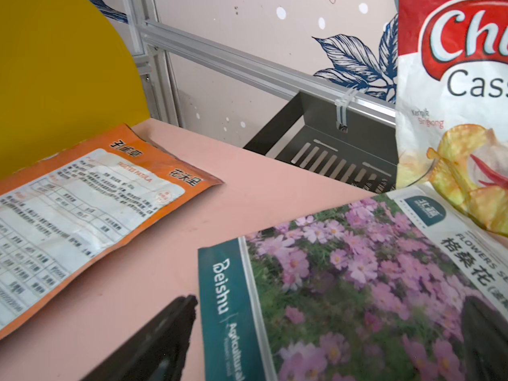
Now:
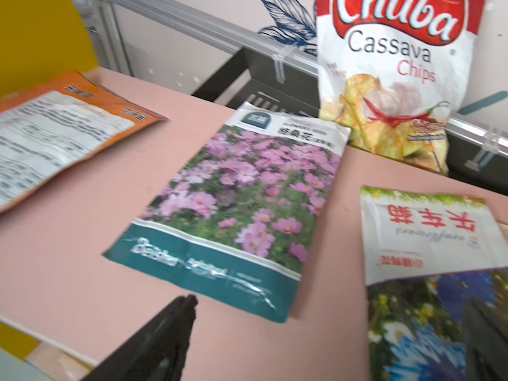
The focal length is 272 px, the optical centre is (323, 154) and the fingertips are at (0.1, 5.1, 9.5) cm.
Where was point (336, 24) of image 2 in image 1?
[427, 64]
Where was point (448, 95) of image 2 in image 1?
out of view
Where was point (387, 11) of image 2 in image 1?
[500, 45]
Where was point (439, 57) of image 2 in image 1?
out of view
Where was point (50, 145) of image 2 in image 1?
[83, 224]
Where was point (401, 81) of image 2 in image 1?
out of view
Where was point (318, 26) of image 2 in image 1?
[399, 66]
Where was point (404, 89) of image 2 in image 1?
out of view
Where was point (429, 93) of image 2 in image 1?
out of view
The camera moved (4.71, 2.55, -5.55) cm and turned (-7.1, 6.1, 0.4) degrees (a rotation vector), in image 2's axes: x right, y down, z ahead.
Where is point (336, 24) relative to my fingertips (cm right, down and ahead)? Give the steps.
Same point in image 1: (427, 64)
Lens distortion: small
Corrected for the turn = (427, 64) rotated by (7.1, -6.1, -0.4) degrees = (398, 28)
Shift in x = 398 - 336 = 62 px
Pixels from centre = 398 - 323 = 75 px
Depth = (focal length · move right - pixels from centre · move ahead) / shift = (272 · 4.71 - 75 · (-5.55)) / 62 = (1281.12 - (-416.25)) / 62 = 1697.37 / 62 = 27.4 cm
Right of the camera ≈ 1.3 cm
Down from the camera ≈ -12.2 cm
Offset = (right, down, depth) - fingertips = (1.3, -12.2, 27.4) - (0.1, 5.1, 9.5) = (1.2, -17.3, 17.9) cm
Between the fingers? no
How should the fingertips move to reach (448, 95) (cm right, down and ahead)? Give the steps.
Same point in image 1: out of view, so can't triangulate
Estimated depth ≈ 26.9 cm
Right of the camera ≈ 12.4 cm
Down from the camera ≈ -5.5 cm
Offset = (right, down, depth) - fingertips = (12.4, -5.5, 26.9) - (0.1, 5.1, 9.5) = (12.3, -10.6, 17.4) cm
Between the fingers? no
